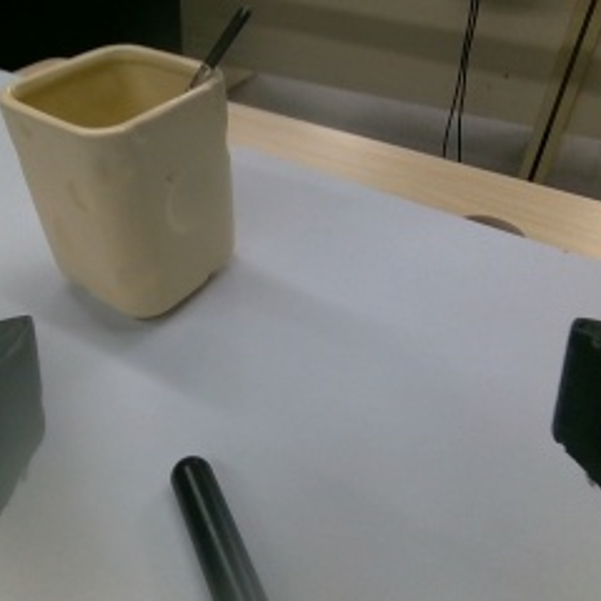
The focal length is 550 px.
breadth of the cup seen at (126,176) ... 9.8 cm.
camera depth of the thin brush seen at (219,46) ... 23.4 cm.
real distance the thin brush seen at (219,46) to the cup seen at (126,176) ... 7.1 cm.
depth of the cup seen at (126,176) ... 22.2 cm.
